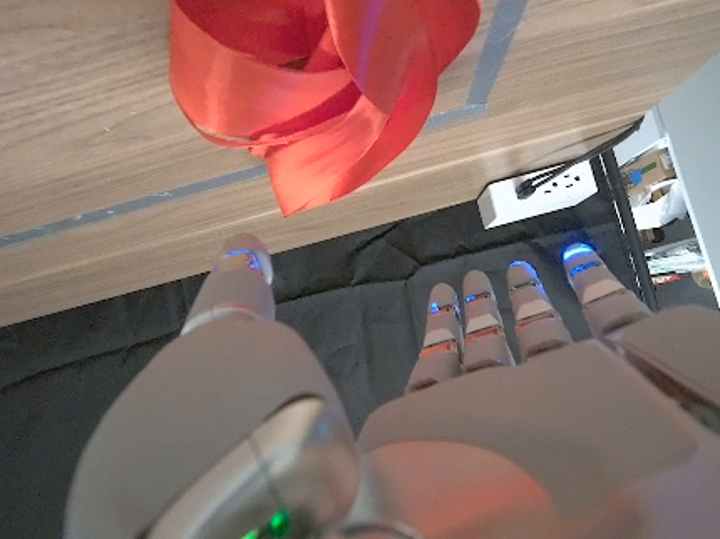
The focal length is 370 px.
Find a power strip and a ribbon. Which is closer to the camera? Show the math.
Power strip: at (543, 189), depth ≈ 49.7 cm
Ribbon: at (320, 79), depth ≈ 16.5 cm
Comparison: 16.5 < 49.7
Closer: ribbon
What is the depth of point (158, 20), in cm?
15.8
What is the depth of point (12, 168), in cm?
22.5
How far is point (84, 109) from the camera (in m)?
0.195
